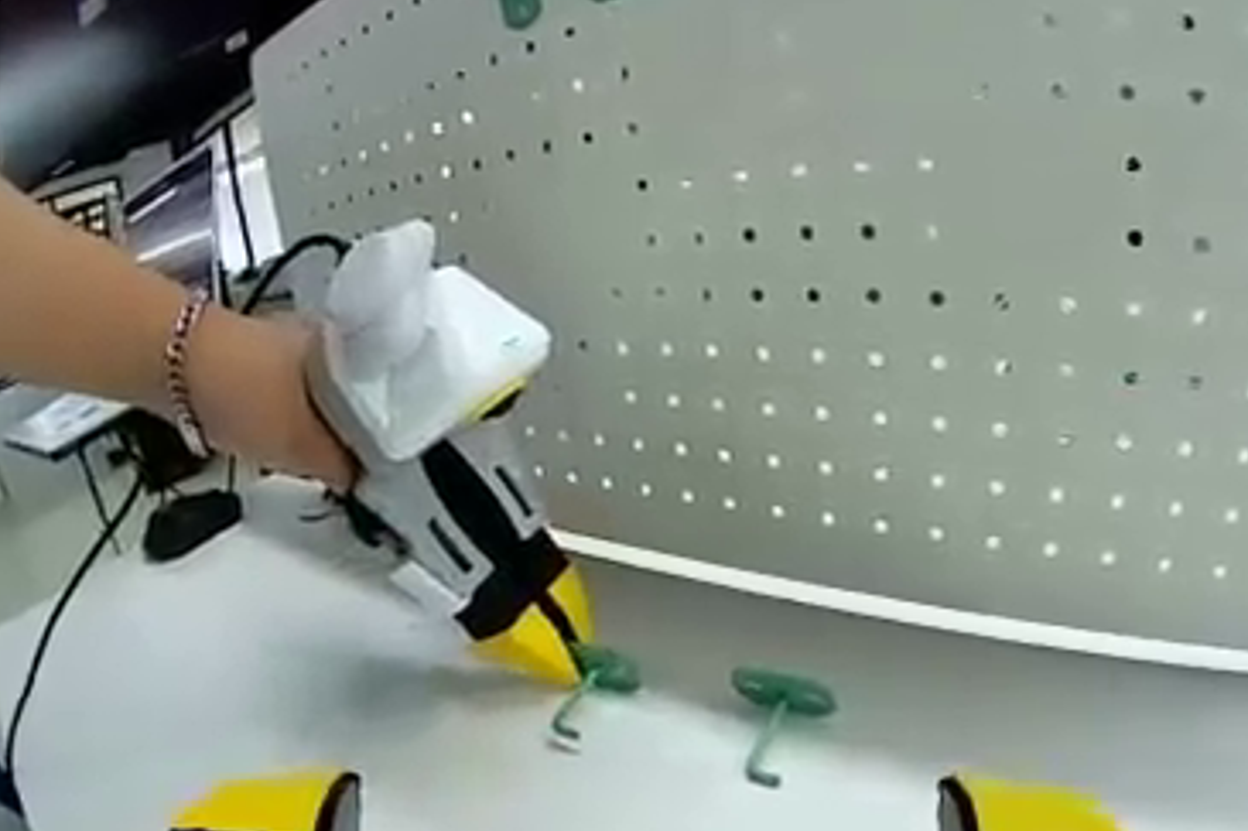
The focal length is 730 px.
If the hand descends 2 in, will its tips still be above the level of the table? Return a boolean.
true
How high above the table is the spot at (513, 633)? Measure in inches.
It's 1.7 in up.
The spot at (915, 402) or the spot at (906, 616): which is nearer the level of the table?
It's the spot at (906, 616).
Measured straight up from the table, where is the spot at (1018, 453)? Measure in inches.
It's 3.6 in up.
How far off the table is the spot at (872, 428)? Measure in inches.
It's 3.8 in up.
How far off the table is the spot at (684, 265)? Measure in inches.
It's 6.6 in up.
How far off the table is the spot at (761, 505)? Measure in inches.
Its height is 2.0 in.
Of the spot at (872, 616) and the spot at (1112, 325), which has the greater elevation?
The spot at (1112, 325) is higher.
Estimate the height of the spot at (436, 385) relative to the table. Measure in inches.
Its height is 6.1 in.
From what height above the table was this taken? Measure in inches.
It's 8.4 in up.
